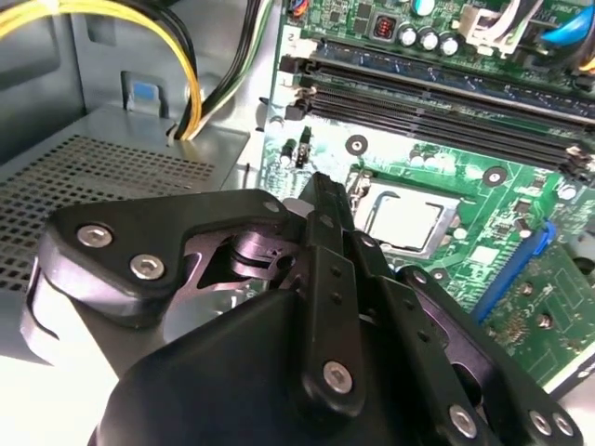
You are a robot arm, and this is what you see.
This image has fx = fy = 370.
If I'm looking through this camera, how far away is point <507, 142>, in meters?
It's roughly 0.179 meters from the lens.
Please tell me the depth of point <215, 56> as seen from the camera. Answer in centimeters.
Maybe 18.7 centimeters.
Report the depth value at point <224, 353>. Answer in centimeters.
6.5 centimeters from the camera.
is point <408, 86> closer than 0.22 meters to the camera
yes
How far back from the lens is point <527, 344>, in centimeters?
The depth is 19.5 centimeters.
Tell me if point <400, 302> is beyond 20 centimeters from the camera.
no
